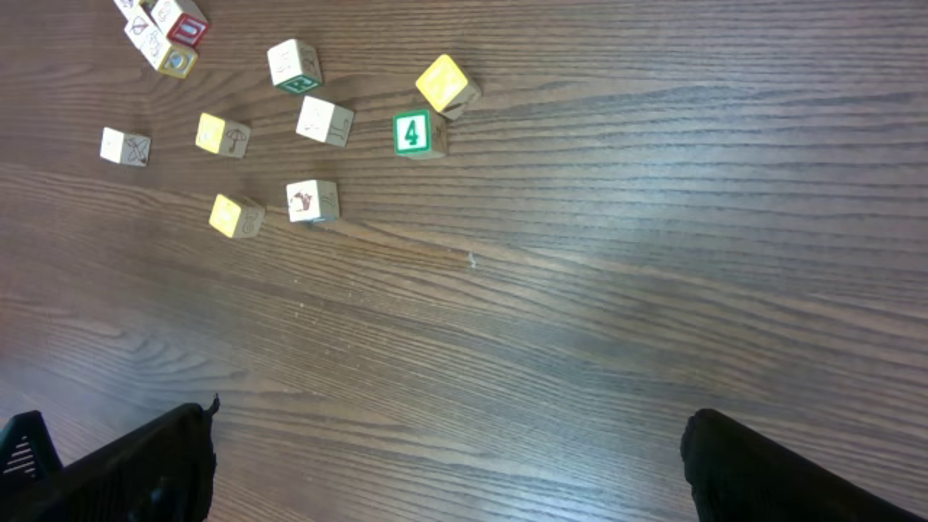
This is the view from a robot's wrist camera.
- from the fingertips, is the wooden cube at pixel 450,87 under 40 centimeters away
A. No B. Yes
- B. Yes
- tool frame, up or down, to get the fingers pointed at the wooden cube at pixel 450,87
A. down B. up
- B. up
